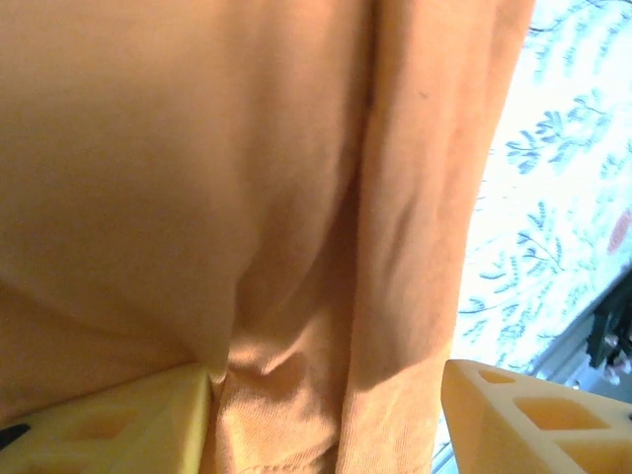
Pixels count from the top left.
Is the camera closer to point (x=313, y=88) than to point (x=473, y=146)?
Yep.
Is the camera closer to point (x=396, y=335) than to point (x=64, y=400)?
Nope.
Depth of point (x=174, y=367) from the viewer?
8.6 centimeters.
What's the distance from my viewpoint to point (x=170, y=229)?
7.6 centimeters.
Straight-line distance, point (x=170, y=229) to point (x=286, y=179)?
2.8 centimeters.
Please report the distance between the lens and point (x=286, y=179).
8.9 centimeters.
